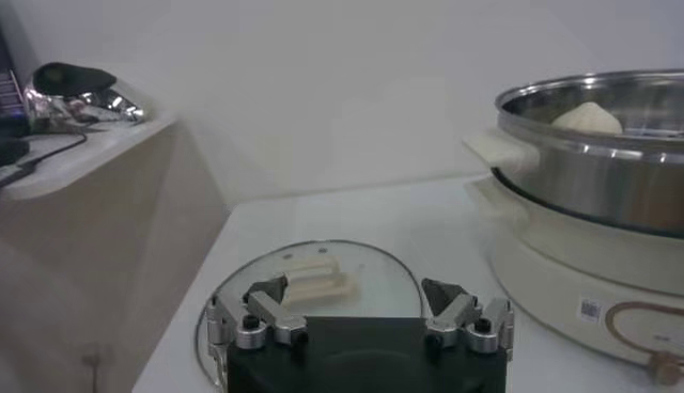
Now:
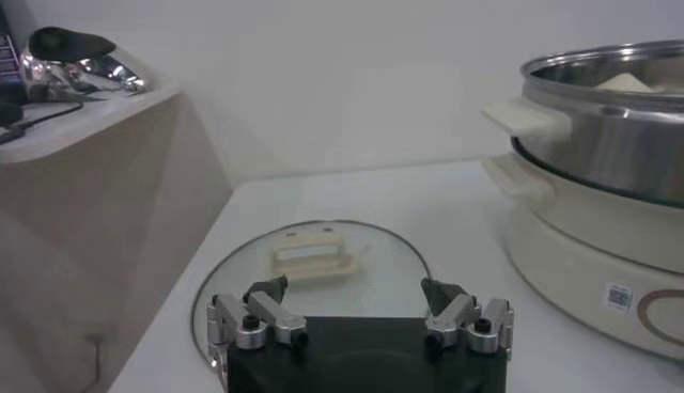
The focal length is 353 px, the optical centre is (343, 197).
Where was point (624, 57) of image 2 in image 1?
[587, 85]
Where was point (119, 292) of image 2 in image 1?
[117, 314]
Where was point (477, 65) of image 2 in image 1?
[459, 89]
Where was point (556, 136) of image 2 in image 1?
[526, 166]
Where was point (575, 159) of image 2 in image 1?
[545, 186]
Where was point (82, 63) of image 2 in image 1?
[84, 96]
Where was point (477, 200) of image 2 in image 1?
[463, 217]
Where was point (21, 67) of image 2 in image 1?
[25, 101]
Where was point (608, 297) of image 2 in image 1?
[581, 309]
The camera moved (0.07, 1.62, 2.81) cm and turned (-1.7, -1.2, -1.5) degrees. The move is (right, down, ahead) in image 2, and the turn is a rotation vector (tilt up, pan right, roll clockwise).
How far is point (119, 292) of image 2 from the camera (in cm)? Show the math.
Same point in image 1: (117, 314)
Lens distortion: small
With the camera's turn undone = (117, 314) rotated by (1.7, 1.2, 1.5) degrees = (126, 295)
Disparity in x = 126 - 119 = 7 px, too small to triangulate
Estimated depth: about 87.4 cm
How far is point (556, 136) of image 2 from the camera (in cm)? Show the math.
Same point in image 1: (526, 166)
Lens distortion: small
With the camera's turn undone = (526, 166) rotated by (1.7, 1.2, 1.5) degrees = (537, 160)
Disparity in y = 160 - 136 = 24 px
Pixels from centre = 160 - 197 = -37 px
Depth = (focal length * move down - pixels from centre * move ahead) / disparity = (353 * 1.62 - (-37) * 2.81) / 24 = (571.86 - (-103.97)) / 24 = 675.83 / 24 = 28.2 cm
